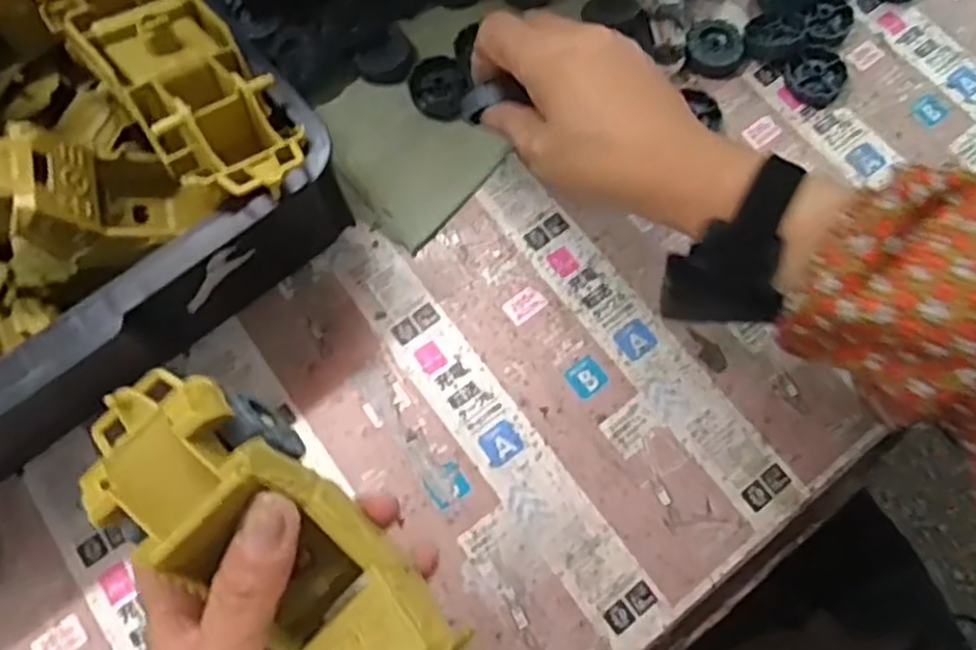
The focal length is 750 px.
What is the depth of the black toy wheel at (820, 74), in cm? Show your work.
Endpoints: (783, 78), (848, 78)
Actual span: about 4.2 cm
Span in pixels = 848 - 783 = 65 px
Depth = focal length * actual span / span in pixels = 750 * 4.2 / 65 = 48.5 cm
